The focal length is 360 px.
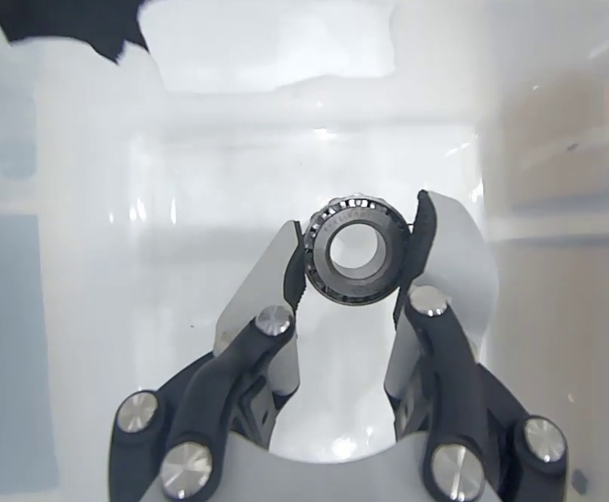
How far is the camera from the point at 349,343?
0.567 feet

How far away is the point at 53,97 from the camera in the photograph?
16.3 cm

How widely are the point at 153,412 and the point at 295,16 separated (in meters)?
0.097

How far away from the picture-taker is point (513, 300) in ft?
0.527

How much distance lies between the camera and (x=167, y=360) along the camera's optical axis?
173mm

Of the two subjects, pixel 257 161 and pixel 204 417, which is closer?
pixel 204 417

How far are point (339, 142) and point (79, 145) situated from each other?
11.8 centimetres

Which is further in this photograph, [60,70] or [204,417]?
[60,70]

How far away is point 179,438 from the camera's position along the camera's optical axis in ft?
0.220

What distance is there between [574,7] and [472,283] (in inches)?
3.11

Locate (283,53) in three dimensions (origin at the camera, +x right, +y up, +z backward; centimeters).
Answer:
(-0.7, 6.1, -10.6)

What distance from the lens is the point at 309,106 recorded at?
152mm

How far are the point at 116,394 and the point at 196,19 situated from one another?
0.526 feet

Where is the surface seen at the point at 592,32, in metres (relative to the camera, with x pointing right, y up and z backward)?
(0.084, 0.064, -0.089)

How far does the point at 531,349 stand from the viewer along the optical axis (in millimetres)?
150

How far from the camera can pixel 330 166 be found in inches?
6.64

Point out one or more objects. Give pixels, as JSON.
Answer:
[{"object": "small steel roller bearing", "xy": [355, 257]}]

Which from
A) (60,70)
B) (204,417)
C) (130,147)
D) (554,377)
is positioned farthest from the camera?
(130,147)
